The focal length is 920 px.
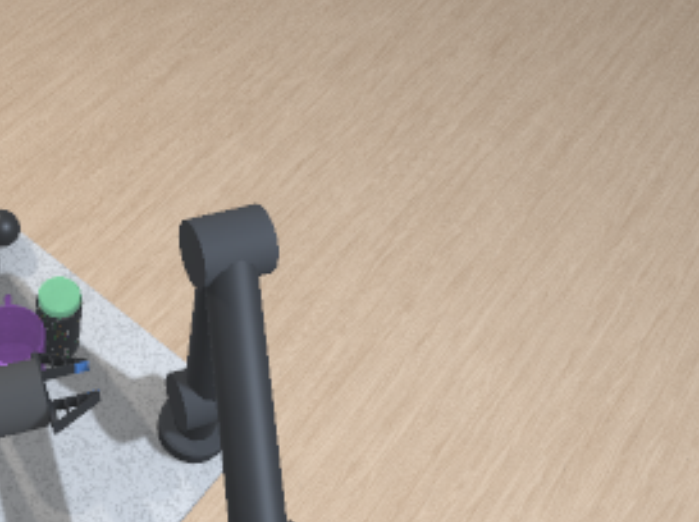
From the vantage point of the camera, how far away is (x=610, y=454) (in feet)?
8.141

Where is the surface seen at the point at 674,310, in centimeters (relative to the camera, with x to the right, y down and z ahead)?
(90.1, 14.6, 280.3)

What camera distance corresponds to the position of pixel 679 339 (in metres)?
2.752

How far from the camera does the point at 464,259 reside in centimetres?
269.1

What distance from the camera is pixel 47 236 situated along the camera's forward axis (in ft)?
7.674

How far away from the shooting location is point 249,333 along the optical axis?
0.915 m

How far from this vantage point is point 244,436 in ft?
2.909

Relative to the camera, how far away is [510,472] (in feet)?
7.770

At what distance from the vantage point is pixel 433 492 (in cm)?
227.6

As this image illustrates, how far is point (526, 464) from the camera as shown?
2.393 meters
